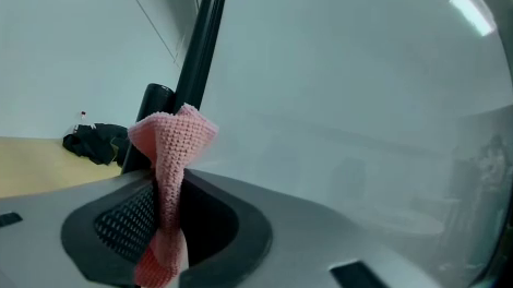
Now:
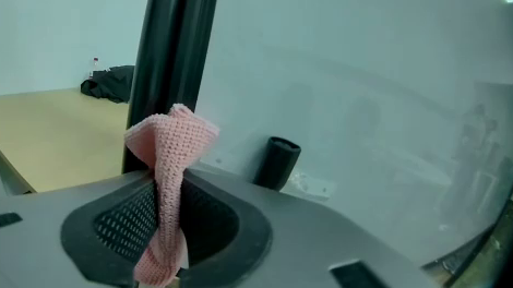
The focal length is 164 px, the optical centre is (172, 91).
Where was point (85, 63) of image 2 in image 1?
[72, 117]
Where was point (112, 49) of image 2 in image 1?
[102, 106]
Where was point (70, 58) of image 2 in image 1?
[57, 109]
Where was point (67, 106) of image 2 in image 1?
[46, 157]
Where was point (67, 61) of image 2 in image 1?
[54, 112]
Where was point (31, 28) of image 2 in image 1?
[24, 75]
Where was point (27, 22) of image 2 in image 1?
[22, 69]
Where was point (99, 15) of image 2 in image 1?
[93, 71]
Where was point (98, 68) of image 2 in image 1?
[84, 122]
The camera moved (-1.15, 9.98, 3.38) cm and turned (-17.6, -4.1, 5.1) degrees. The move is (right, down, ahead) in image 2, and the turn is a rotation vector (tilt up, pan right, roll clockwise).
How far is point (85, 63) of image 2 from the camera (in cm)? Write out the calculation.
In image 1: (72, 117)
Lens distortion: too large to triangulate
Depth ≈ 113.1 cm
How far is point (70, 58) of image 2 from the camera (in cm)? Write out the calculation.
In image 1: (57, 109)
Lens distortion: too large to triangulate
Depth ≈ 100.1 cm
